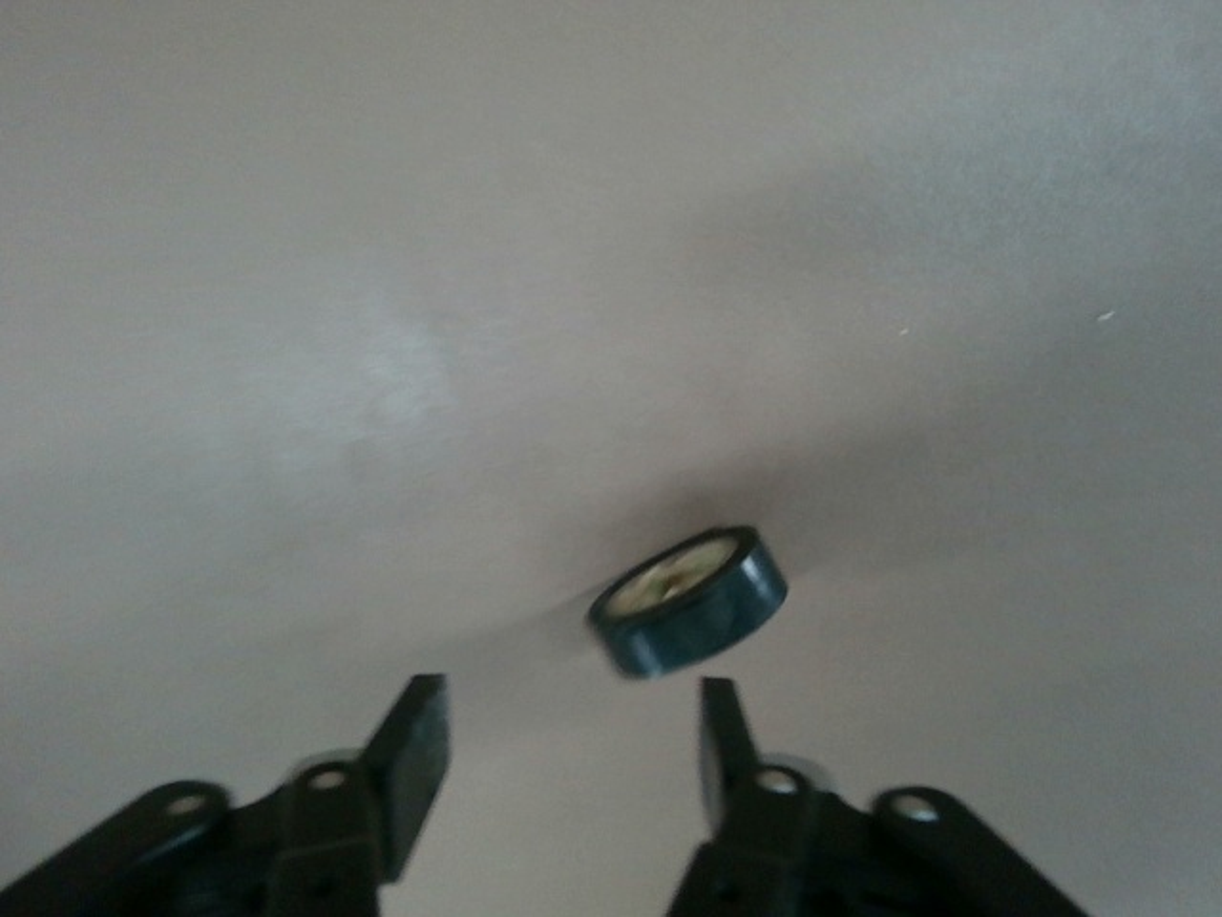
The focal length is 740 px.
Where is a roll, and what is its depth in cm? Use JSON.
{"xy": [688, 600], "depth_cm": 19.2}
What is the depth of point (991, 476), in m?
0.226
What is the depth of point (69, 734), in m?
0.264
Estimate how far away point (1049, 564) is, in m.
0.230
